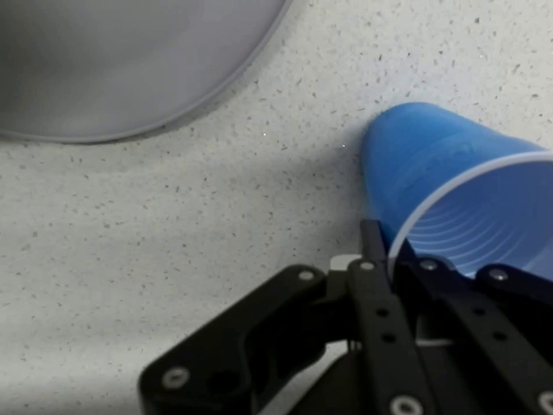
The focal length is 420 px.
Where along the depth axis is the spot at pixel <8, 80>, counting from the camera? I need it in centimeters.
Approximately 22.6 cm

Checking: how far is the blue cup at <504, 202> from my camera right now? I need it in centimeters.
Approximately 19.5 cm

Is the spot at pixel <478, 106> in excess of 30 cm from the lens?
Nope

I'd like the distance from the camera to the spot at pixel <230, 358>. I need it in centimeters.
Approximately 8.9 cm

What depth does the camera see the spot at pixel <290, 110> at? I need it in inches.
Approximately 9.3 in

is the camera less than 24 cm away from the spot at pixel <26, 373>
Nope

